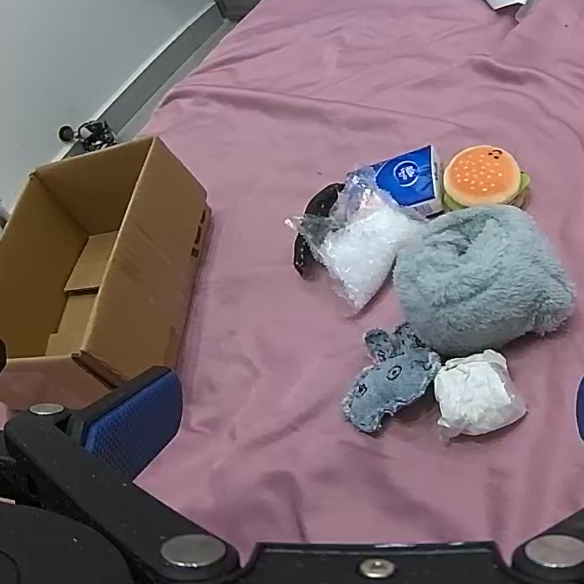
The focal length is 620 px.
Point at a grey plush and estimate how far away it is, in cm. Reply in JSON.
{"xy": [482, 280], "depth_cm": 32.1}
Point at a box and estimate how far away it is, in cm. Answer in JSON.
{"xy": [61, 250], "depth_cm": 54.4}
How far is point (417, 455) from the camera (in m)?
0.333
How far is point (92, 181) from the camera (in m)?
0.524
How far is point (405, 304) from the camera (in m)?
0.350
